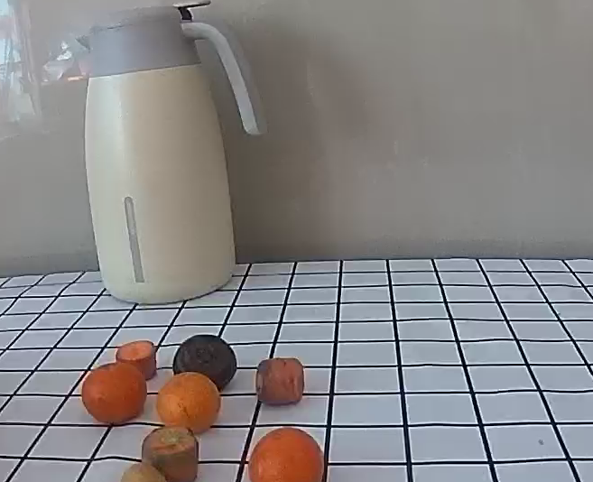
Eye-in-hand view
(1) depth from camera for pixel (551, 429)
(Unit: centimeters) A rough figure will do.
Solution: It's roughly 38 centimeters from the lens.
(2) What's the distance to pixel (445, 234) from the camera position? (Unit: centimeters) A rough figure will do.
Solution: Looks like 71 centimeters.
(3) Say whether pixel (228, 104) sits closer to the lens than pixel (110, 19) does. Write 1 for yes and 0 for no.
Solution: 0
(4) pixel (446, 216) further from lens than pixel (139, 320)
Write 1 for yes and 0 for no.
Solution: 1
